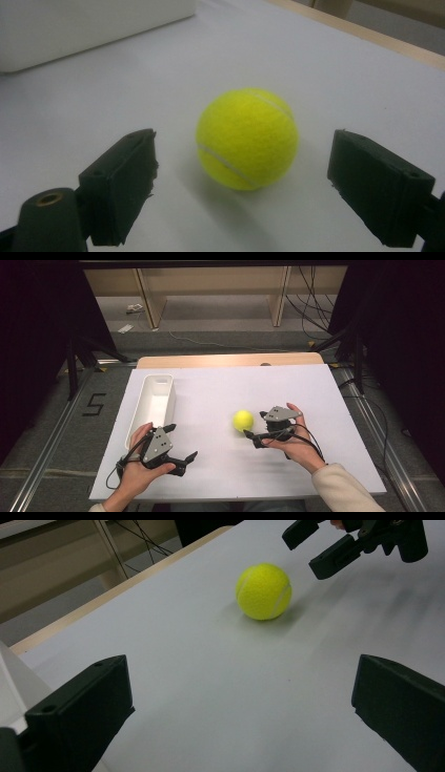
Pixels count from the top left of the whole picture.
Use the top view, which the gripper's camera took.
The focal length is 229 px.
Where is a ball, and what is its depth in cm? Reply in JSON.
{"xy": [247, 138], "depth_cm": 12.7}
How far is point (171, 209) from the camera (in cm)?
15.7
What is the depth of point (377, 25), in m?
1.86
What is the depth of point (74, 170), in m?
0.17
